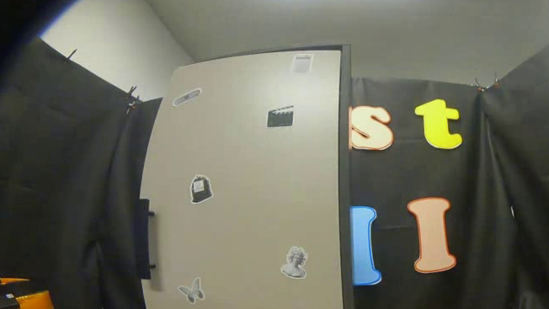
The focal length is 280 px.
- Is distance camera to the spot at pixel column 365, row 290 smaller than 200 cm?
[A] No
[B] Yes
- [B] Yes
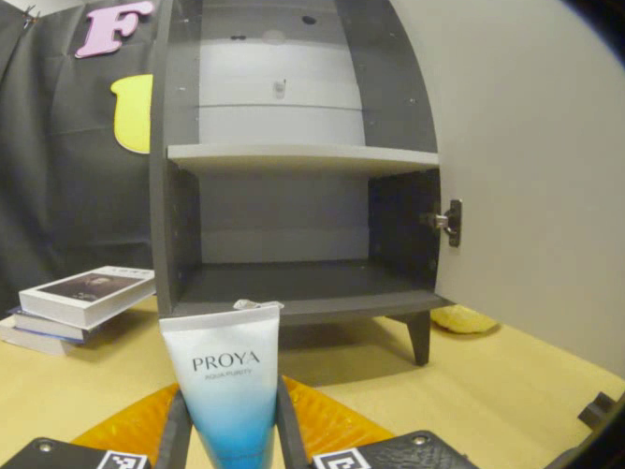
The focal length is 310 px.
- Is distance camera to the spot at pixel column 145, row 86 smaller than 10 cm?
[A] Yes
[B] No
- [B] No
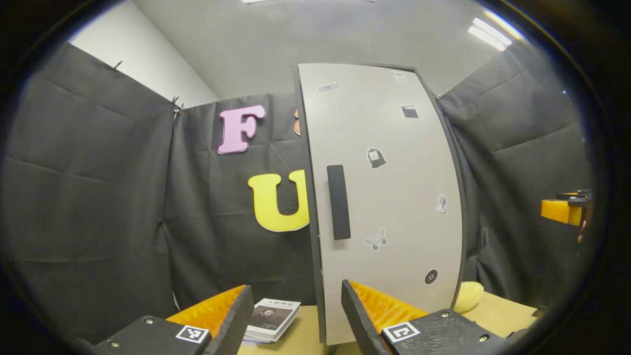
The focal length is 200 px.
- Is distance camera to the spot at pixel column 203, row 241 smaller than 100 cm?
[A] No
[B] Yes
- [B] Yes
